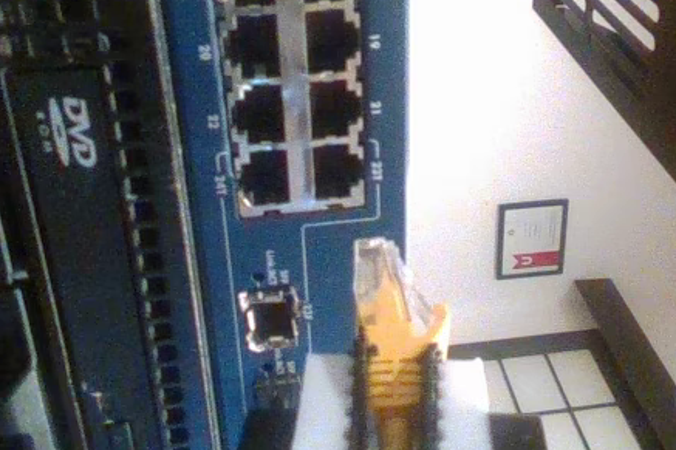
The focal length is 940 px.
Q: Relative to the port block at [282, 6], does the framed notice belong to the background or the foreground of the shot?
A. the foreground
B. the background
A: B
Q: If the camera had to face the framed notice squarely, which way would it rotate, right or left?
A. right
B. left
A: A
Q: A rangefinder aimed at the single small square port accidentally measured the framed notice instead. Is the resulting reading for the single small square port too high or too low?
A. too high
B. too low
A: A
Q: A robot computes the horizontal offset from the framed notice to the port block at [282, 6] in image pixels, with x increasing rightward. Is that offset negative or positive?
A. negative
B. positive
A: A
